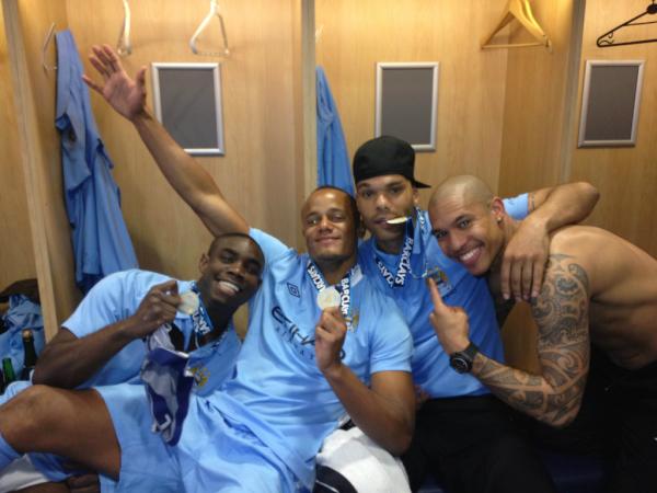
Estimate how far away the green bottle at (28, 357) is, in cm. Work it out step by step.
Edges: (29, 328), (27, 379)
Physical size ≈ 24.6 cm
Apparent size = sqrt((29 - 27)^2 + (379 - 328)^2) = 51 px
Focal length ≈ 490 px
Distance from the camera = focal length * physical size / apparent size = 490 * 24.6 / 51 = 236.4 cm
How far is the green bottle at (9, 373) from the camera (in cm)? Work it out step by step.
Edges: (6, 357), (9, 383)
Physical size ≈ 12.7 cm
Apparent size = sqrt((9 - 6)^2 + (383 - 357)^2) = 26 px
Distance from the camera = focal length * physical size / apparent size = 490 * 12.7 / 26 = 239.3 cm
